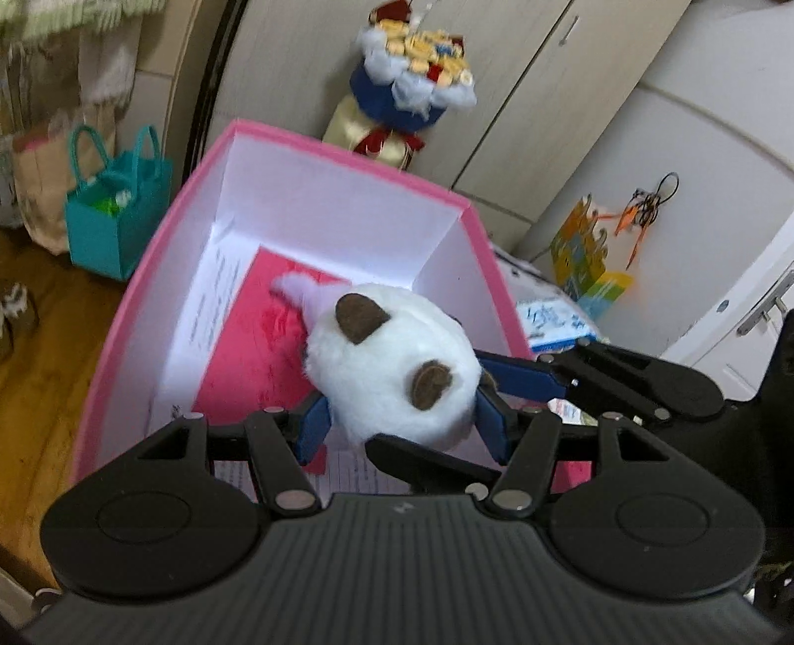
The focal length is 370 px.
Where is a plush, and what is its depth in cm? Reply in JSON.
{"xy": [395, 366], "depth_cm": 12.6}
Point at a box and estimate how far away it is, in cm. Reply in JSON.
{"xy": [335, 211], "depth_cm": 29.6}
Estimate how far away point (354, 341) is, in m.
0.129
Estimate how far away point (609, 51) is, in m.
0.744
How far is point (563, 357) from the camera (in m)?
0.164
